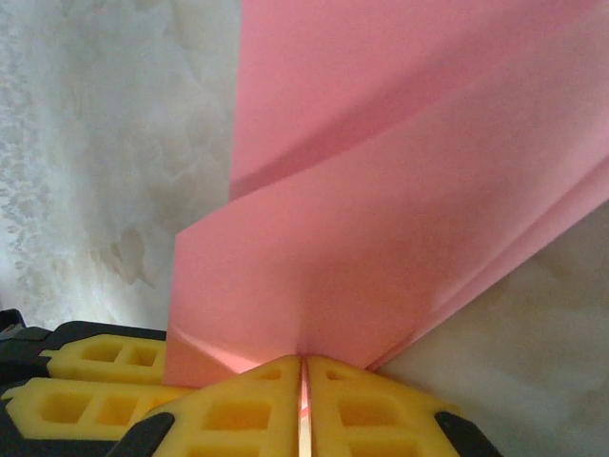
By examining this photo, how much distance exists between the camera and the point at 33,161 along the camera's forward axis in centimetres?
26.4

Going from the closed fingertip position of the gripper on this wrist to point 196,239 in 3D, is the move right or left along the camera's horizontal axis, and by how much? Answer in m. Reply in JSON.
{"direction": "left", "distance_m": 0.028}

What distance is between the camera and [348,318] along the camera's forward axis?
7.7cm

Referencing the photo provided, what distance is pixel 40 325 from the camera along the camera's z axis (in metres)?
0.363

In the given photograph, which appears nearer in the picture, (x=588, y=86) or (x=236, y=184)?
(x=588, y=86)

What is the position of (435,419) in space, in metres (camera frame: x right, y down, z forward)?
(0.022, 0.031, 0.061)

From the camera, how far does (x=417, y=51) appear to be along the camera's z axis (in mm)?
61

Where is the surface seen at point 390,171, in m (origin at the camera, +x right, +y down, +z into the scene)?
(0.015, -0.010, 0.064)

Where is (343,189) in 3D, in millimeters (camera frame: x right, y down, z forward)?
(7, -8, 70)

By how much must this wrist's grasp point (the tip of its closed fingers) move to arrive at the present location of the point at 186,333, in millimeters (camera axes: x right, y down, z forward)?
(-34, -7, 11)

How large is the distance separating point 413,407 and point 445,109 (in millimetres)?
50

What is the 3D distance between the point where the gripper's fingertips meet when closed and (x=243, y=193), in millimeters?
50

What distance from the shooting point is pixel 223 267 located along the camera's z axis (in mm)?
91

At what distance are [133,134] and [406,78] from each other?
11.9 centimetres

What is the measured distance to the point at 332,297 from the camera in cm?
7.7

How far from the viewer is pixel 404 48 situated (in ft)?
0.205

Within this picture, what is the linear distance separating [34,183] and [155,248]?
0.191 metres

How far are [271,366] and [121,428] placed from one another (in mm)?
37

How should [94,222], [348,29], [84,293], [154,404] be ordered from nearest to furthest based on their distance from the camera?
[348,29]
[154,404]
[94,222]
[84,293]

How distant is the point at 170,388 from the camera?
0.331 ft

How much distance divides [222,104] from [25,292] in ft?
1.318

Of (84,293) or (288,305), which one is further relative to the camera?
(84,293)

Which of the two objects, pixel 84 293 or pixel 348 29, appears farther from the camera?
pixel 84 293

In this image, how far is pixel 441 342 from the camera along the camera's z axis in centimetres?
7.1

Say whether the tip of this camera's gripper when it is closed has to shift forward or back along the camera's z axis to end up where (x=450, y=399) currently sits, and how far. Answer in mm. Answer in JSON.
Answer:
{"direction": "back", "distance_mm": 21}

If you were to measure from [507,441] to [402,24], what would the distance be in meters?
0.075

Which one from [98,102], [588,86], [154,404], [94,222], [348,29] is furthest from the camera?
[94,222]
